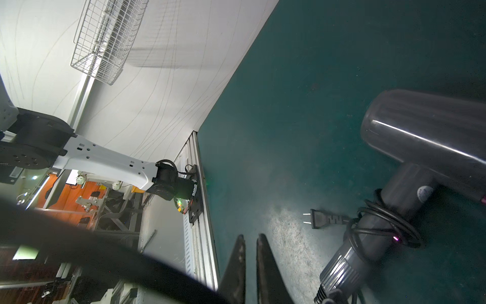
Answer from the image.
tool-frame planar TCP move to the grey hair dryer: 0.170 metres right, 0.030 metres up.
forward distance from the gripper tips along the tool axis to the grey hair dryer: 0.092 metres.
